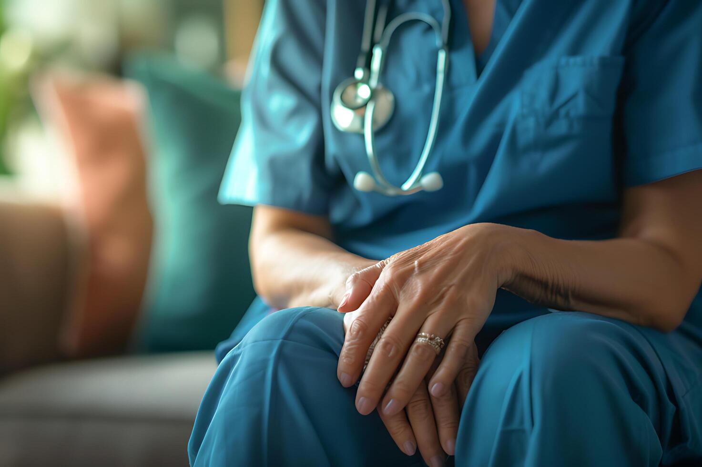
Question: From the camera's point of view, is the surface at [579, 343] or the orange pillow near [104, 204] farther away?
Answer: The more distant is the orange pillow near [104, 204].

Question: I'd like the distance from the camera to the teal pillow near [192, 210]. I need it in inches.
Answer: Somewhere near 48.2 in.

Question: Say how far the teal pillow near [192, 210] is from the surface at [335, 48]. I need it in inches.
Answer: roughly 14.8 in

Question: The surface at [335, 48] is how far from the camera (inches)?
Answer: About 37.0 in from the camera.

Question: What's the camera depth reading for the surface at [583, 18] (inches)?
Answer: 33.2 in from the camera.

